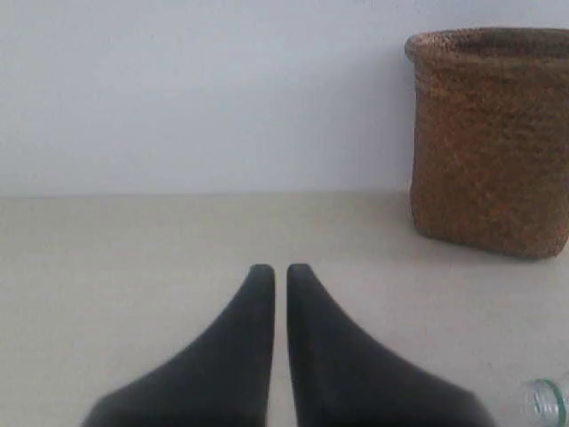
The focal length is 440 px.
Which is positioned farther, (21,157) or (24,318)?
(21,157)

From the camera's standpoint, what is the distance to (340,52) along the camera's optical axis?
605 millimetres

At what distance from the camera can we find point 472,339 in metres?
0.407

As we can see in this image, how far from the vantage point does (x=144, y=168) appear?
68.4 cm

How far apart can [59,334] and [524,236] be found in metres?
0.502

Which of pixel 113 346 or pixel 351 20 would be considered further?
pixel 351 20

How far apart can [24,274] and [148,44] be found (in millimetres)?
329

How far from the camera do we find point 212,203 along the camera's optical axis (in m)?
0.669

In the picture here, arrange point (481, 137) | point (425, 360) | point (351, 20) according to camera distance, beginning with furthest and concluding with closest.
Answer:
1. point (351, 20)
2. point (481, 137)
3. point (425, 360)

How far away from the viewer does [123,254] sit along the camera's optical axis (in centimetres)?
54.3

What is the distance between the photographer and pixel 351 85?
62.6 cm

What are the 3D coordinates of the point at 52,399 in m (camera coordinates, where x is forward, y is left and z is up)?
(0.350, 0.183, -0.163)

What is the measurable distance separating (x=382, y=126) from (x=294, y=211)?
0.600 ft

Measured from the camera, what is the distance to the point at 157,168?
2.245ft

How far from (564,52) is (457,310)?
1.239 ft

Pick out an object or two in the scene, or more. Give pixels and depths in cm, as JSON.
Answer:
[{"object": "basket", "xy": [491, 143], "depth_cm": 46.5}]

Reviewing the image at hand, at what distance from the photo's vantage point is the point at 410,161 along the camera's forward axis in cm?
68.4

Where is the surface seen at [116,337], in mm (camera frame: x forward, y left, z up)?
(413, 155, -135)
